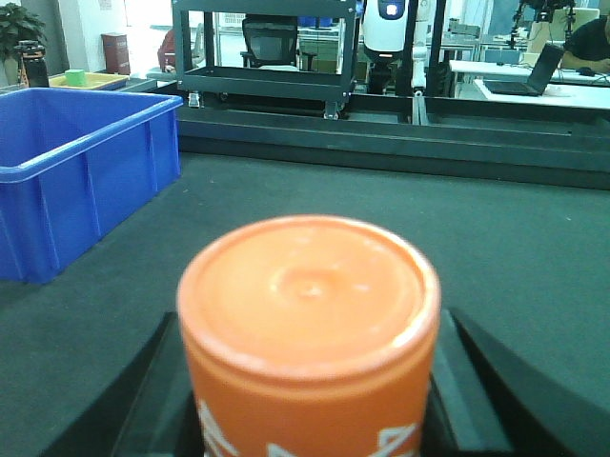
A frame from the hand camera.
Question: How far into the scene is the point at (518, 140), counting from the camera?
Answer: 1123 millimeters

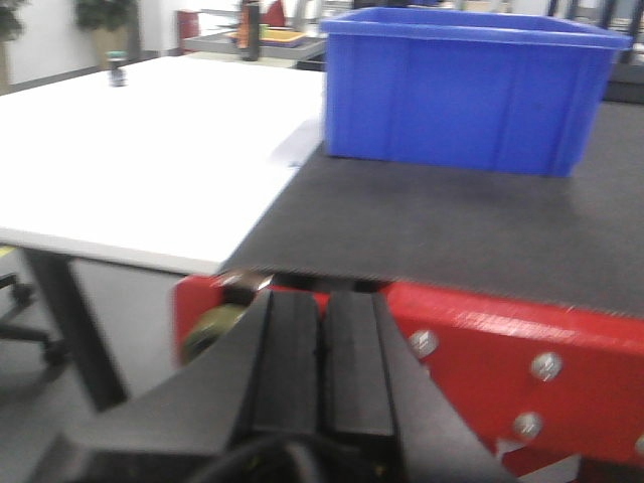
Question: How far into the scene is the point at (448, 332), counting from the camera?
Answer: 337 millimeters

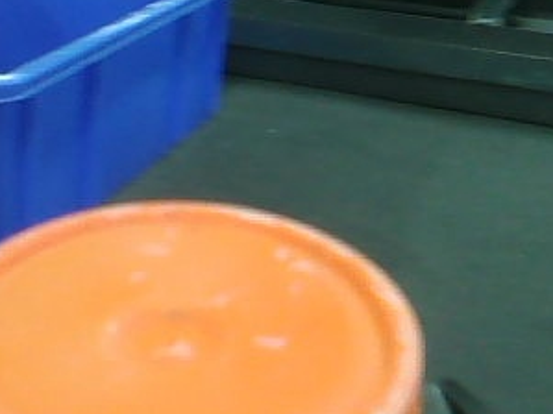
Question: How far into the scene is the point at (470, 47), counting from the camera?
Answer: 1118 millimeters

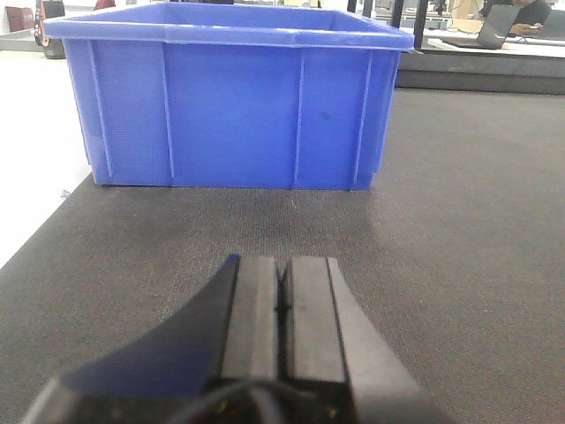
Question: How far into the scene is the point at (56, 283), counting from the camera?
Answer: 325 millimeters

